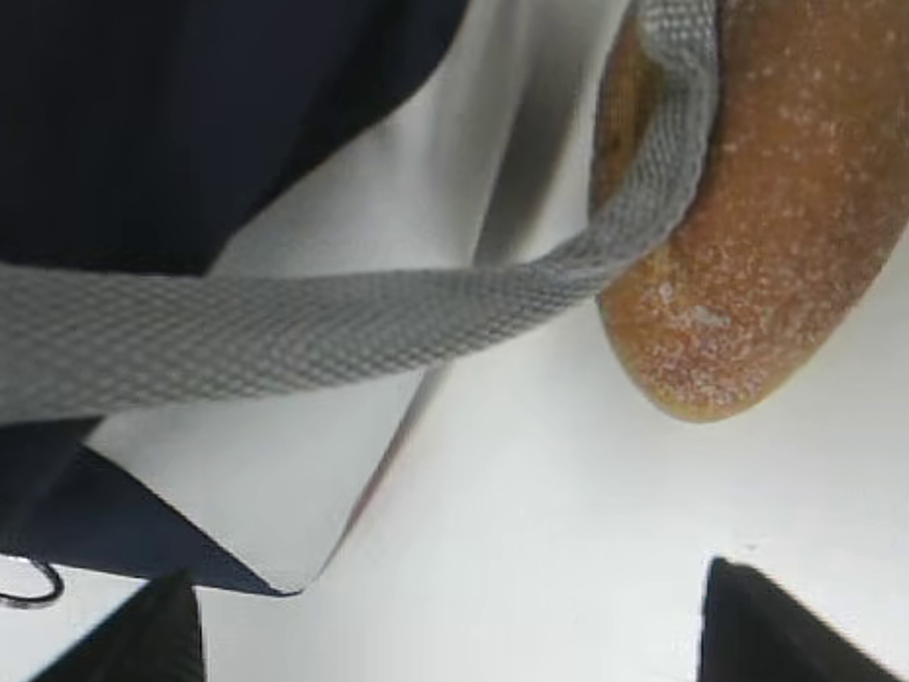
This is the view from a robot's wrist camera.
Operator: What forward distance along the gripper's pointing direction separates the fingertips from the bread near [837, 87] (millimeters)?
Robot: 83 millimeters.
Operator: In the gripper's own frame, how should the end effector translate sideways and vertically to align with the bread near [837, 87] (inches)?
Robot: 2.8 inches right, then 2.3 inches up.
